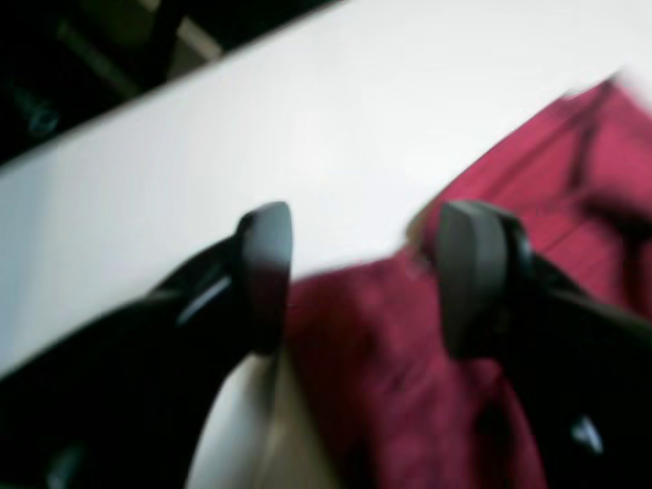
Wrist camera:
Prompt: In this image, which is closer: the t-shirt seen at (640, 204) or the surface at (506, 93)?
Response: The t-shirt seen at (640, 204).

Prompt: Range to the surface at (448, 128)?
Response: 20.9 centimeters.

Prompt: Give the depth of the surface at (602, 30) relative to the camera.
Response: 27.6 centimeters.

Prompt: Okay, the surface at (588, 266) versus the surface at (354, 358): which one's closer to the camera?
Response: The surface at (354, 358).

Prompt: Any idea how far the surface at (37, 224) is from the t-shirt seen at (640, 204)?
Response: 29.7 centimeters.

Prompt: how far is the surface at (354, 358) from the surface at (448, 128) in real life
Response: 14.3 centimeters.

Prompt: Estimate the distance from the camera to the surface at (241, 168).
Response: 18.2 centimeters.

